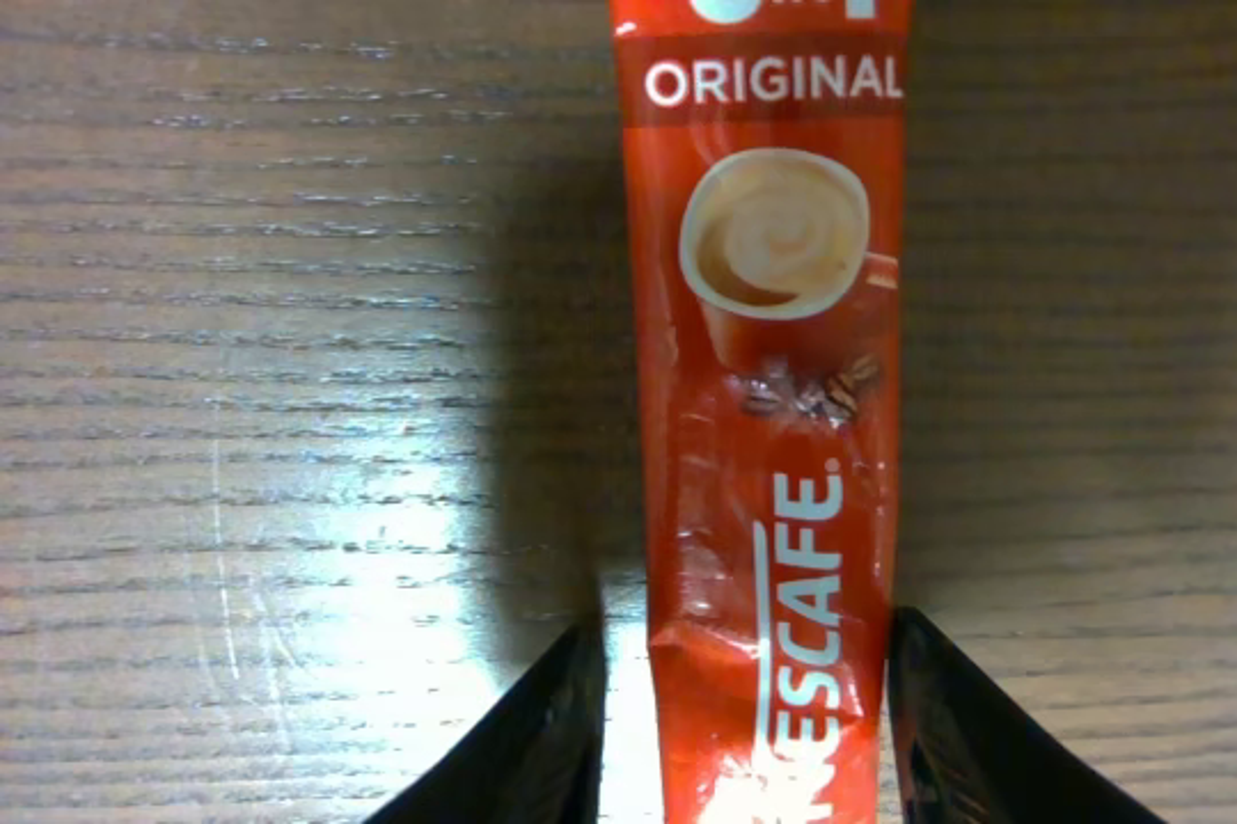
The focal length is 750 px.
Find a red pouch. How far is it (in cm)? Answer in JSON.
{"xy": [761, 78], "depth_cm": 6.9}
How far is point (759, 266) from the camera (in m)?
0.073
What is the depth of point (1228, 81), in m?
0.084
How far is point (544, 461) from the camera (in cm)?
8.9
